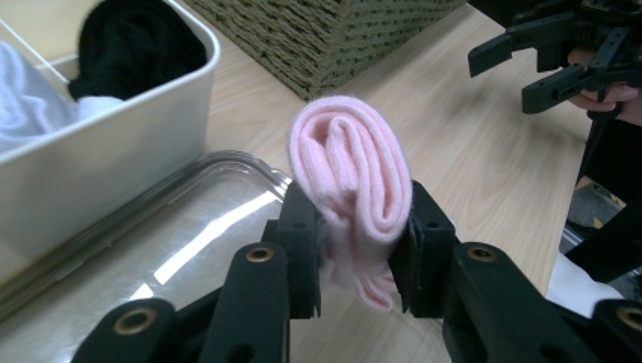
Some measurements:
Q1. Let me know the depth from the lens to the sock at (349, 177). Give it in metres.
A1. 0.087 metres

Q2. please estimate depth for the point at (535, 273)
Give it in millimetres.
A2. 246 millimetres

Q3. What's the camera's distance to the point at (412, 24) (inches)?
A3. 13.7 inches

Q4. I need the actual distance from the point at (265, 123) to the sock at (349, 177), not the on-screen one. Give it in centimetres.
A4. 17.2 centimetres

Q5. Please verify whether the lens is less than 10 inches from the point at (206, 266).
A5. yes

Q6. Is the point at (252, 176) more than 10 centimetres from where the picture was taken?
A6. yes

